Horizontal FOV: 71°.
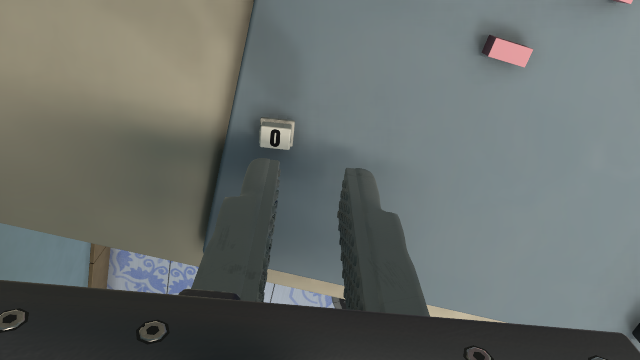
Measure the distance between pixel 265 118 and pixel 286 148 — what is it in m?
0.02

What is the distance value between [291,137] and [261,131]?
0.047 ft

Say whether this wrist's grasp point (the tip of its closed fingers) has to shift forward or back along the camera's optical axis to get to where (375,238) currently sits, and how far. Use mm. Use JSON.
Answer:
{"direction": "back", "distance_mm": 44}

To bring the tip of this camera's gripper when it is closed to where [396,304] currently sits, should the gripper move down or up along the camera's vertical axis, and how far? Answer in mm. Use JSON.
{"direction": "down", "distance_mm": 24}

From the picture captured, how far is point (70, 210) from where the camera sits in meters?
0.22

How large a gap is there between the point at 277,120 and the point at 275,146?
11mm

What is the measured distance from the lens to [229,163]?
0.660 ft

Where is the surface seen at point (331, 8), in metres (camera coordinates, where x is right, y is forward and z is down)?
(0.004, 0.172, -0.066)

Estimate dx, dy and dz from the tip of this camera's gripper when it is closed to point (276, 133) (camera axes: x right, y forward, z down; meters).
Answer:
(-0.014, 0.021, -0.022)

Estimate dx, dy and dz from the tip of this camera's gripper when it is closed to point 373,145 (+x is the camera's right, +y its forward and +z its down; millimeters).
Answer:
(27, 34, -18)

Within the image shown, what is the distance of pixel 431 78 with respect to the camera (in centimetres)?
18.4

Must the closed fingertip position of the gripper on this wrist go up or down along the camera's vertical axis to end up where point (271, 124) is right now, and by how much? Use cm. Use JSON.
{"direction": "up", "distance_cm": 2.6}

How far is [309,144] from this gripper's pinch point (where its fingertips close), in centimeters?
3.8

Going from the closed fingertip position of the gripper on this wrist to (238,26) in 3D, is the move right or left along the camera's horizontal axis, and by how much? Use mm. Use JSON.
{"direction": "left", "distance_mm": 29}

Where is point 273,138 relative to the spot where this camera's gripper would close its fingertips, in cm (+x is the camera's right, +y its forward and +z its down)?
(-1.6, 2.2, -2.0)

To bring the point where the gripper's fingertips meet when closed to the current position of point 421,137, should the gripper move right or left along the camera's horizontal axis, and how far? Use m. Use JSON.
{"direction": "right", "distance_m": 0.048}

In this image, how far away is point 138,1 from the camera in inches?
7.02

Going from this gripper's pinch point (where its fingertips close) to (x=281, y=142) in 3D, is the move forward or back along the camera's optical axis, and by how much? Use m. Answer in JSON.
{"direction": "forward", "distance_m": 0.023}

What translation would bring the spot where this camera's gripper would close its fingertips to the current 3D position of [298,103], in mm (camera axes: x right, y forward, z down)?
(-5, 25, -35)

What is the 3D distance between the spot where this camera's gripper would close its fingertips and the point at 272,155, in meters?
0.04
